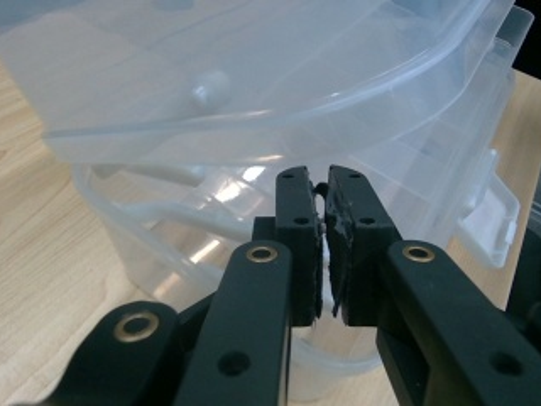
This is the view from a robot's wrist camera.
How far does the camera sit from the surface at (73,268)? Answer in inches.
Roughly 10.5 inches

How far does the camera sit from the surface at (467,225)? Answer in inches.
Roughly 9.1 inches

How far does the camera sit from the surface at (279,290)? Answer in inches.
Roughly 2.6 inches

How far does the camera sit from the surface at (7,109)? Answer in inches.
Roughly 14.1 inches

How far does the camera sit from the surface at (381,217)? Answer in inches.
Roughly 3.3 inches

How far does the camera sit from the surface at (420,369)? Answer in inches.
Roughly 2.6 inches

